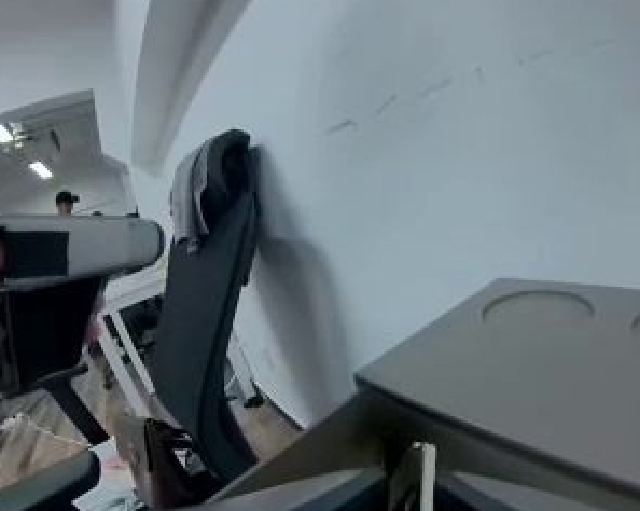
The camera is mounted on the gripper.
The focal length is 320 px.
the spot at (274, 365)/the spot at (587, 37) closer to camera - The spot at (587, 37).
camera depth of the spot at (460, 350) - 0.188 metres.
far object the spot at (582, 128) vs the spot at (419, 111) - The spot at (419, 111).
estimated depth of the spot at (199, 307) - 0.671 metres.
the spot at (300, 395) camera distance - 1.055 metres.
